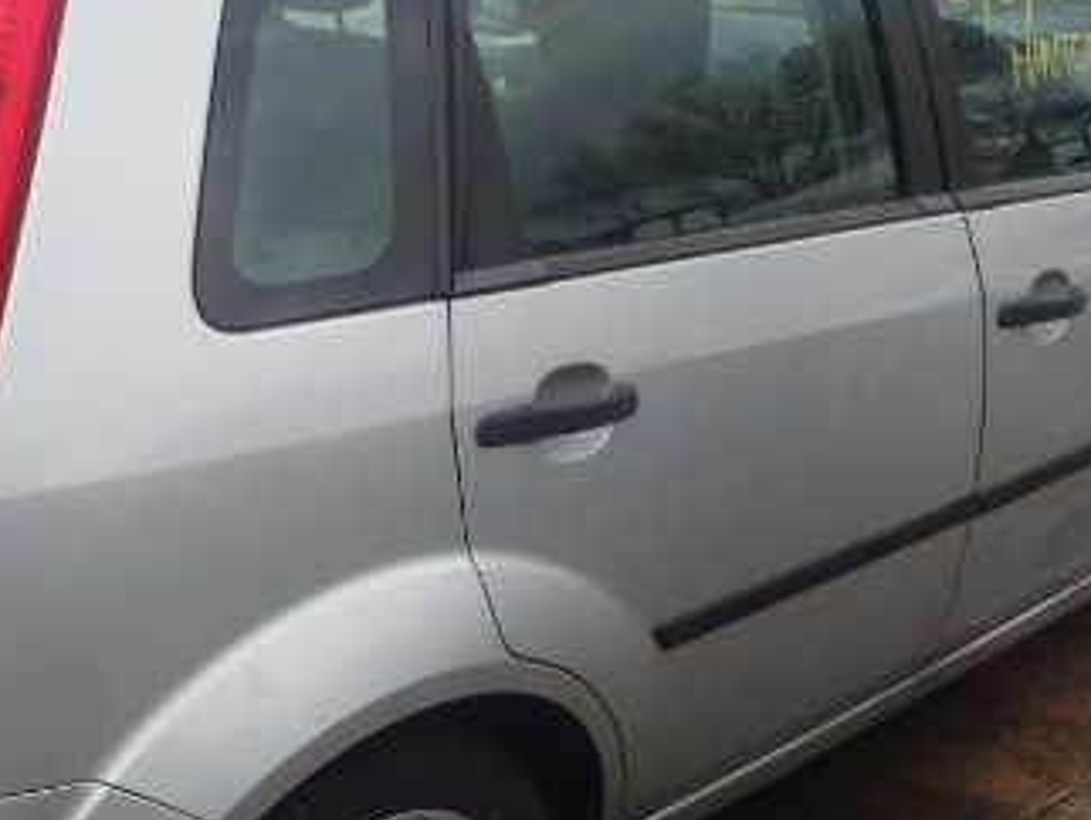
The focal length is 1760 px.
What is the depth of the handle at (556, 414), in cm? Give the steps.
Endpoints: (474, 429), (638, 396)
Real span ~ 16.5 cm
Span in pixels = sqrt((638 - 474)**2 + (429 - 396)**2) = 167 px
Distance from the camera = focal length * real span / span in pixels = 1760 * 16.5 / 167 = 173.9 cm
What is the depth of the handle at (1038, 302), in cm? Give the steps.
Endpoints: (996, 315), (1087, 299)
Real span ~ 12.4 cm
Span in pixels = sqrt((1087 - 996)**2 + (315 - 299)**2) = 92 px
Distance from the camera = focal length * real span / span in pixels = 1760 * 12.4 / 92 = 237.2 cm
